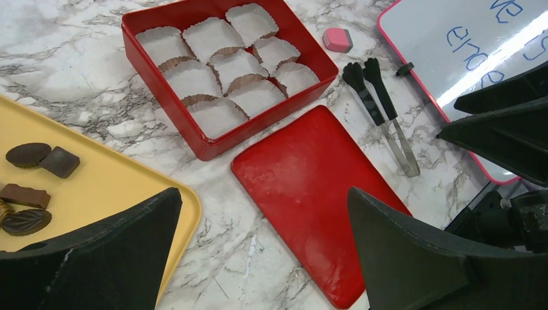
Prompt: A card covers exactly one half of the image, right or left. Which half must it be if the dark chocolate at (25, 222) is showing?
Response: right

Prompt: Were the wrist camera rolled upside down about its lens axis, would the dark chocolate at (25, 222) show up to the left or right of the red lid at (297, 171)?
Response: right

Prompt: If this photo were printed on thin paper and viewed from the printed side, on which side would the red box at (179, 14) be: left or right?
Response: left

